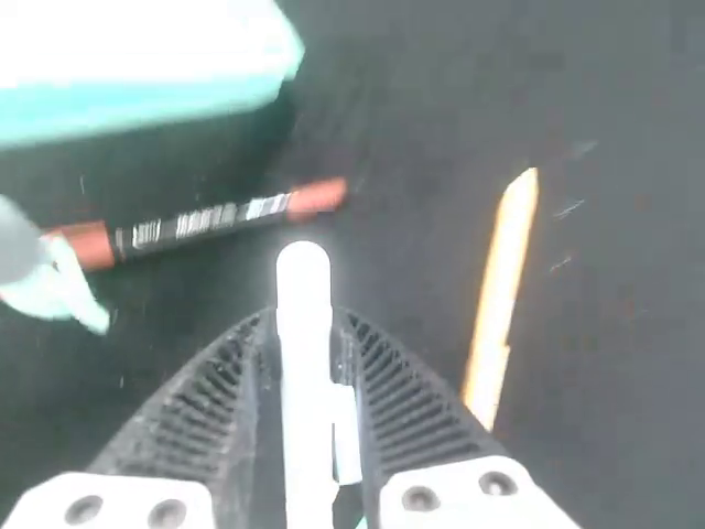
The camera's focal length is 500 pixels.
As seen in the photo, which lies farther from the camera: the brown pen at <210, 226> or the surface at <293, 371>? The brown pen at <210, 226>.
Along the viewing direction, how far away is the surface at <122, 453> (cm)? Roughly 8.3 centimeters.
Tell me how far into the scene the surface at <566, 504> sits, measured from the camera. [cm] Roughly 24.9 centimeters.
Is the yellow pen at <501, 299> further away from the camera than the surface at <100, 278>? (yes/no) Yes.
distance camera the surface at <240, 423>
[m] Roughly 0.093 meters.
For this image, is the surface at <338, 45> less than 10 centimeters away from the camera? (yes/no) No.
